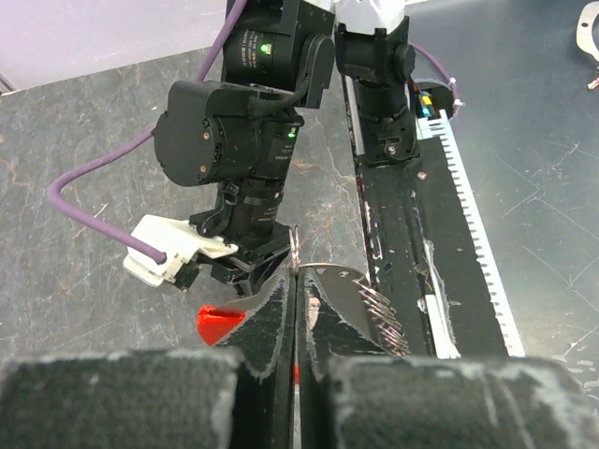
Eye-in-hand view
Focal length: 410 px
<question>Compare the depth of the spot at pixel (164, 152) and the spot at pixel (255, 357); which is closer to the camera?
[1] the spot at pixel (164, 152) [2] the spot at pixel (255, 357)</question>
<answer>[2] the spot at pixel (255, 357)</answer>
<question>The spot at pixel (80, 331) is how far from the spot at pixel (164, 152)?
[1] 7.6 in [2] 13.1 in [3] 4.5 in [4] 2.6 in</question>
<answer>[2] 13.1 in</answer>
<question>In terms of depth, which comes first from the camera: the spot at pixel (80, 331) or the spot at pixel (44, 190)?
[1] the spot at pixel (44, 190) [2] the spot at pixel (80, 331)</question>
<answer>[2] the spot at pixel (80, 331)</answer>
<question>Tell me the distance between the camera and the spot at pixel (88, 345).
[1] 10.5 in [2] 18.9 in</question>
<answer>[2] 18.9 in</answer>
<question>is the spot at pixel (126, 77) more distant from the lens than the spot at pixel (499, 120)
[1] No [2] Yes</question>
<answer>[2] Yes</answer>
<question>Tell me how far it is between the spot at pixel (255, 357) and the spot at pixel (44, 190).
[1] 27.7 in [2] 6.1 in [3] 13.0 in [4] 2.9 in</question>
<answer>[1] 27.7 in</answer>
